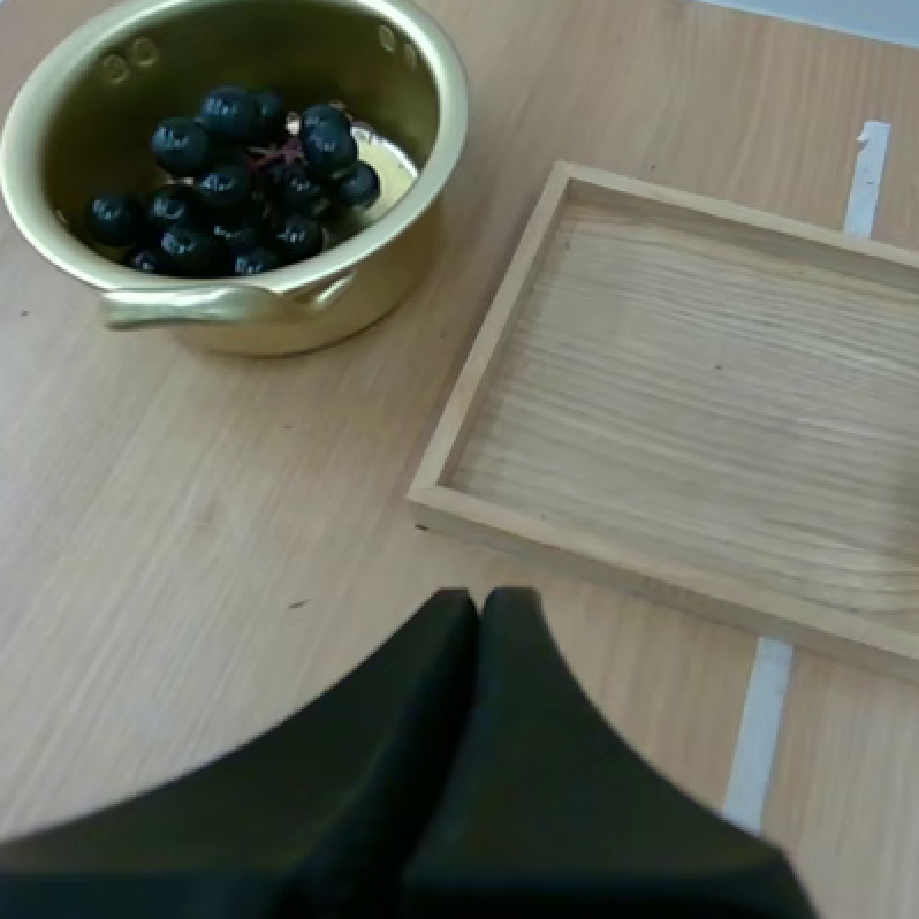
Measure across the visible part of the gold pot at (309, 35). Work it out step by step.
Actual size ~ 16.0 cm
Edge pixels: (108, 12), (400, 300)
Apparent size = sqrt((400 - 108)**2 + (300 - 12)**2) = 410 px
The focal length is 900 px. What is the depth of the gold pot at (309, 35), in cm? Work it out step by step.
Distance = focal length * actual size / apparent size = 900 * 16.0 / 410 = 35.1 cm
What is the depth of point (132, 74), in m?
0.357
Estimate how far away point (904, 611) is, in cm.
30.0
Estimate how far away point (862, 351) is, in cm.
34.8
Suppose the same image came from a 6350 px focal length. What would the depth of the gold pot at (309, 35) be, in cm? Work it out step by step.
Distance = focal length * actual size / apparent size = 6350 * 16.0 / 410 = 247.8 cm
